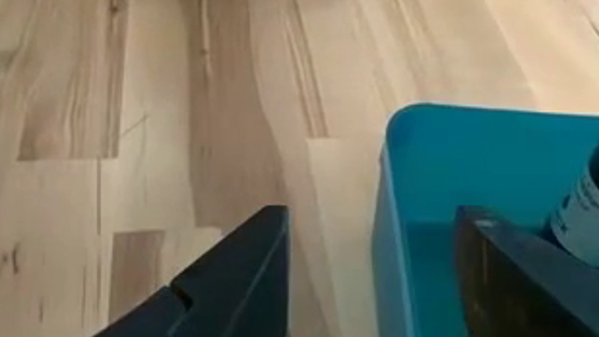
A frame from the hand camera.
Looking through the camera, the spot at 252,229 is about 9.5 centimetres away.
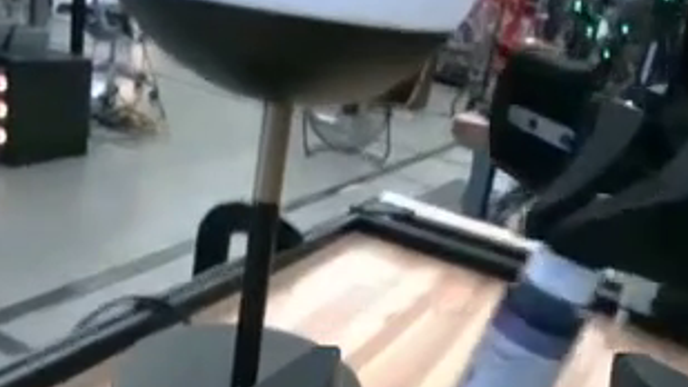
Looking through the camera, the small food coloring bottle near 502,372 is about 26.4 centimetres away.
